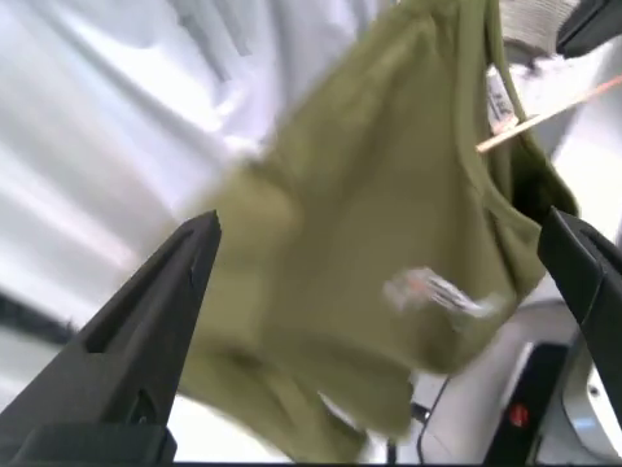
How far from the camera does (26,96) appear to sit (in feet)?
3.19

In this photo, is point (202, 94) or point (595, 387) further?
point (202, 94)

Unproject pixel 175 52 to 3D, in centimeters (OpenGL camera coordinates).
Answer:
(-17.5, 23.7, -56.5)

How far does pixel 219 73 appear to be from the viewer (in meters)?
0.58

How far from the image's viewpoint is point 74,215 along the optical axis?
3.725ft

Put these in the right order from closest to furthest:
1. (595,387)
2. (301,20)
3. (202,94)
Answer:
1. (595,387)
2. (301,20)
3. (202,94)

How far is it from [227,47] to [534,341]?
0.66 meters

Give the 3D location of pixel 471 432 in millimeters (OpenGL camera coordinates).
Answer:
(261, -325, -662)

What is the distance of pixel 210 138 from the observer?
67.7 cm

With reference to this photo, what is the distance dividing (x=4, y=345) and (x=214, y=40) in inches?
39.89

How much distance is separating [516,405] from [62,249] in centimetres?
113.9

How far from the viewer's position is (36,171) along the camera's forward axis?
3.391ft

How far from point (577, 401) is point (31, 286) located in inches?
48.79

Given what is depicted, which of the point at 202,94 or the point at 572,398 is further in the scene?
the point at 202,94

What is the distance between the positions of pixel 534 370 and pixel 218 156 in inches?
25.01

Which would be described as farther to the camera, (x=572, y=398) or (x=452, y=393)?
(x=452, y=393)

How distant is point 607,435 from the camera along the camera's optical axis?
0.992 feet

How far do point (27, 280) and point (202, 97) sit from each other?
2.706 feet

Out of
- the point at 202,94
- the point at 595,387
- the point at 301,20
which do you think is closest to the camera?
the point at 595,387

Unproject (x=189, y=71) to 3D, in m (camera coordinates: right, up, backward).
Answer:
(-0.163, 0.220, -0.587)

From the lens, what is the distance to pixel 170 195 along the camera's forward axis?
794mm

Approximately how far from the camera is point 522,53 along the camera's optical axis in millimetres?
1038

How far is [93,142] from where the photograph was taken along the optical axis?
1.10 meters
